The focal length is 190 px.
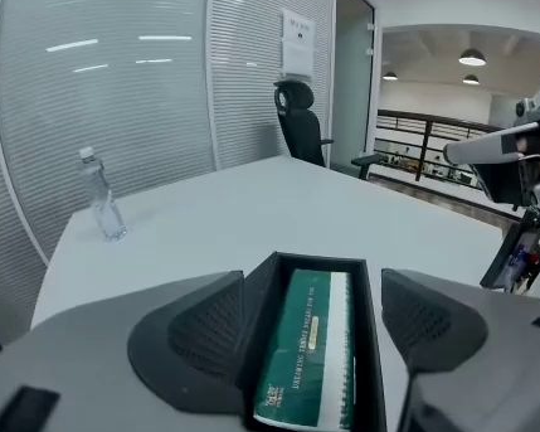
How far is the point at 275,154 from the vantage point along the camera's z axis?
1359mm

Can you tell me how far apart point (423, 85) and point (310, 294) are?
4015 millimetres

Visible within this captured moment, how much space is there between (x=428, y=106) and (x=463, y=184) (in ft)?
5.610

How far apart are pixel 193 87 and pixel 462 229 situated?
50.27 inches

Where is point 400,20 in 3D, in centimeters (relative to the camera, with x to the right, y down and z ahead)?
(147.5, -237.8, 120.3)

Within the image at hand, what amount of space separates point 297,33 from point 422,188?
235.2 centimetres

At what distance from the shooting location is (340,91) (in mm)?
1842

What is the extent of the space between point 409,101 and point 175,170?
3.816 m

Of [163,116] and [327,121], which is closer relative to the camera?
[163,116]

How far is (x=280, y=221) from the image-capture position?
0.497m

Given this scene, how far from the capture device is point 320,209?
1.727ft

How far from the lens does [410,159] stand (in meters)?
2.093

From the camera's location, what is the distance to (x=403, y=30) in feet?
4.268

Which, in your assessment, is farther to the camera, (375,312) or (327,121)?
(327,121)

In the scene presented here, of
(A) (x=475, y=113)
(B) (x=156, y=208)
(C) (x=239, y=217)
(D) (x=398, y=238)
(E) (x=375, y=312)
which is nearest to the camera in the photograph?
(E) (x=375, y=312)

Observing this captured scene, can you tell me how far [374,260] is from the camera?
13.62 inches

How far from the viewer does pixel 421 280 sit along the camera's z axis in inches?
2.37

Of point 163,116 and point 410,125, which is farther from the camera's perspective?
point 410,125

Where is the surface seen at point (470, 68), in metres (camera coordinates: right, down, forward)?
(3.376, -2.498, 1.499)

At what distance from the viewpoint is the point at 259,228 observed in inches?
18.84

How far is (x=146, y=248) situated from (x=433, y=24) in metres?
3.126

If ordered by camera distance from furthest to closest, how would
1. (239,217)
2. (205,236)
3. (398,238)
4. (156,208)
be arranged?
(156,208) → (239,217) → (205,236) → (398,238)

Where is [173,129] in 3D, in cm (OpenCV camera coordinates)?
(-51.7, -42.3, 90.5)
